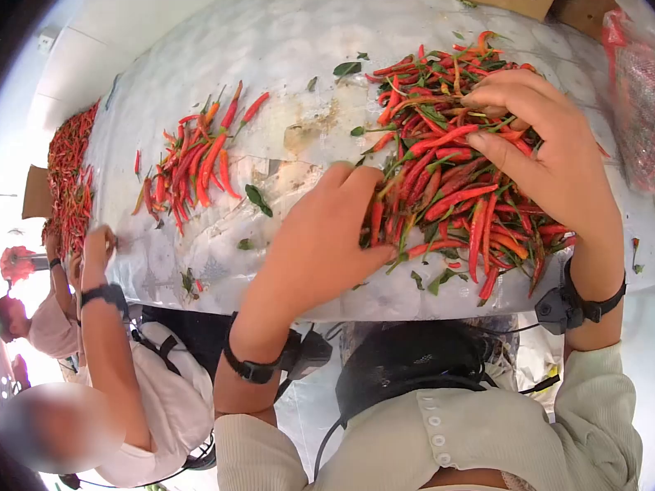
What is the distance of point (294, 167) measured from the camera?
27.6 centimetres

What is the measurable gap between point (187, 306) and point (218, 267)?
0.304 feet

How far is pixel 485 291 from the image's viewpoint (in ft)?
0.70

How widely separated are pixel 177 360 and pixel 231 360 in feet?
1.42

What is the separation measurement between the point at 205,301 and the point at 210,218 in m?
0.11

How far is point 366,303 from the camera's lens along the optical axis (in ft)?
0.83

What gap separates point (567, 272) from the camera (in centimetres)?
16.7

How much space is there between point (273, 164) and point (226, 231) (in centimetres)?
9.9

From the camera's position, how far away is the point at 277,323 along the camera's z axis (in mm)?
180

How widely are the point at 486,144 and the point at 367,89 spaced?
0.563 ft

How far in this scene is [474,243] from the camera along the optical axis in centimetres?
20.6

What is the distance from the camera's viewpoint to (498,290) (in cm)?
21.3

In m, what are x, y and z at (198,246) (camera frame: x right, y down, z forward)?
(-0.179, 0.000, 0.318)

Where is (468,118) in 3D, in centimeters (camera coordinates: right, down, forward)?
(13.5, -12.7, 19.8)

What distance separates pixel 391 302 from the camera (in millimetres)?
246

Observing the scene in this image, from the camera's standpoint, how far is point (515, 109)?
0.11 metres

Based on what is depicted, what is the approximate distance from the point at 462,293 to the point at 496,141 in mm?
152

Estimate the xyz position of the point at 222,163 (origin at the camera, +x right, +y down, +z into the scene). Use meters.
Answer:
(-0.137, -0.106, 0.297)
